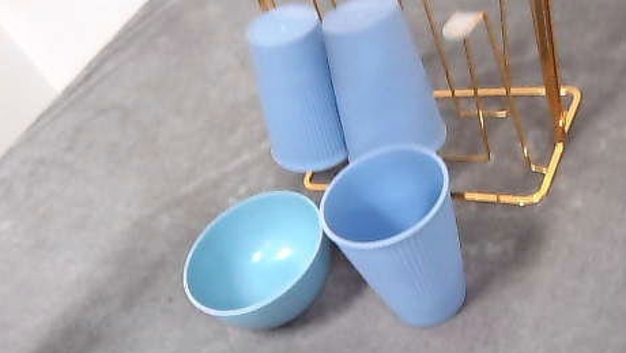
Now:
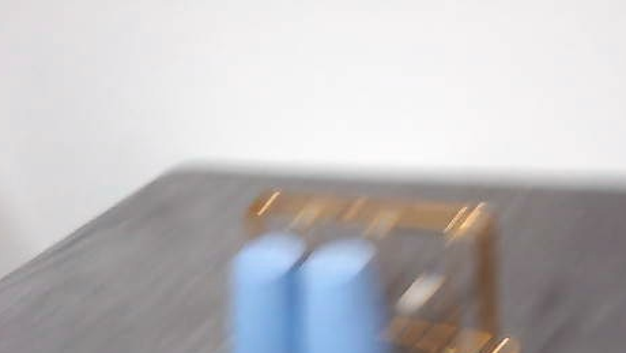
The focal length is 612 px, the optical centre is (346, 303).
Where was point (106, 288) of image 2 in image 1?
[136, 111]
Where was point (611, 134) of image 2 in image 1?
out of view
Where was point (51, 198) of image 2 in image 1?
[62, 35]
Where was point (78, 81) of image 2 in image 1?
out of view
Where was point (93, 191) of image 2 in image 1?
[101, 17]
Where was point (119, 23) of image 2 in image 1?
out of view
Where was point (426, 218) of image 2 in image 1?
out of view
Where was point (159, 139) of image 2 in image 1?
out of view
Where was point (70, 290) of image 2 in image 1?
[101, 120]
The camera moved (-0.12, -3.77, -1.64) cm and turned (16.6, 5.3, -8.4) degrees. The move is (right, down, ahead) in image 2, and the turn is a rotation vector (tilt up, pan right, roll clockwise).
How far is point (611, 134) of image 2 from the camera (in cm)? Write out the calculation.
In image 1: out of view, so can't triangulate
Depth: about 77.1 cm
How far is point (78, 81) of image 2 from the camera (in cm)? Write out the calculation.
In image 1: out of view, so can't triangulate
Depth: about 120.5 cm
